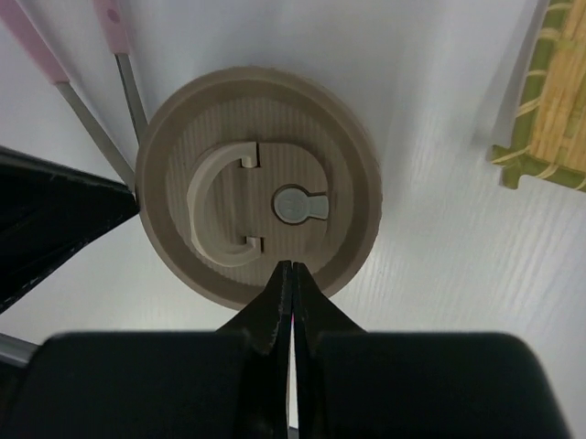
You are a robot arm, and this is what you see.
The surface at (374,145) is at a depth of 204 mm.
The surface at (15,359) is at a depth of 323 mm.
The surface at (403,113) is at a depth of 196 mm.
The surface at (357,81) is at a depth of 196 mm.
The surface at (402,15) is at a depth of 182 mm.
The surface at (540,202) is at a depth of 194 mm.
